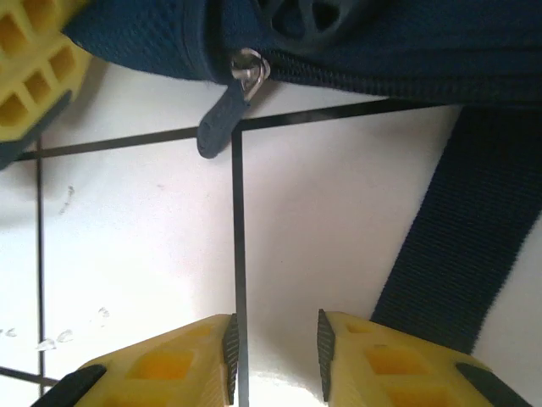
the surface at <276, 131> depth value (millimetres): 106
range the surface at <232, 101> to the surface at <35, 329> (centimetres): 13.7
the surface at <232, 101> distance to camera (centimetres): 9.9
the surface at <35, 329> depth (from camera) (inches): 5.8
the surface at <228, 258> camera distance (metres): 0.112
